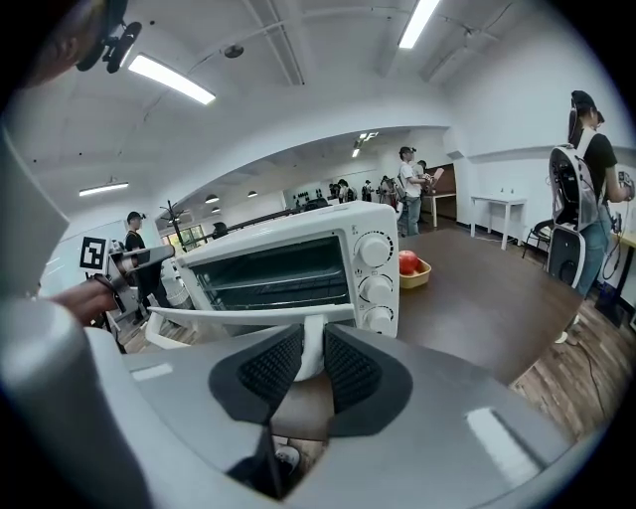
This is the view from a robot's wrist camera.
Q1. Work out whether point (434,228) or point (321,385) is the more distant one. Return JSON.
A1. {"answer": "point (434,228)"}

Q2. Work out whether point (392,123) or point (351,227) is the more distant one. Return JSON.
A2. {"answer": "point (392,123)"}

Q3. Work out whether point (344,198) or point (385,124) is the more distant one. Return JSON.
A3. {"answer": "point (344,198)"}

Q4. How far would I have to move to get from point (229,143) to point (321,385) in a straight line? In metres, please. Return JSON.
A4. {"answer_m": 3.84}

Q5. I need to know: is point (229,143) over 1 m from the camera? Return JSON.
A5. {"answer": true}

